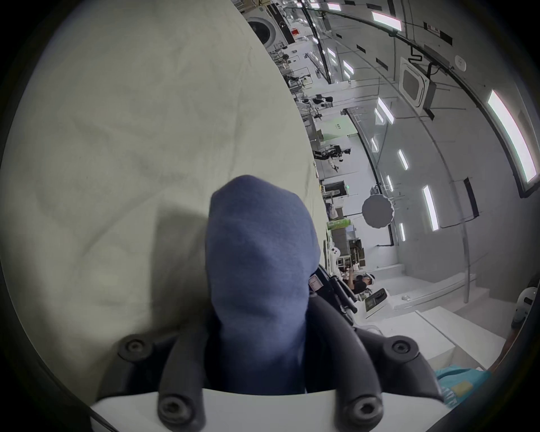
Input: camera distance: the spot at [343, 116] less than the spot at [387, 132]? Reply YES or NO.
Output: YES
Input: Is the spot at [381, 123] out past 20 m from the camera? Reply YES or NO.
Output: NO
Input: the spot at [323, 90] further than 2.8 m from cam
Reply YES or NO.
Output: YES
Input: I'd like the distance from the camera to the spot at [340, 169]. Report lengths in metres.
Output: about 4.71 m
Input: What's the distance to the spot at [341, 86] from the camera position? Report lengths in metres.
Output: about 4.91 m
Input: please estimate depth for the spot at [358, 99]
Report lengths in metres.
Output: about 5.19 m
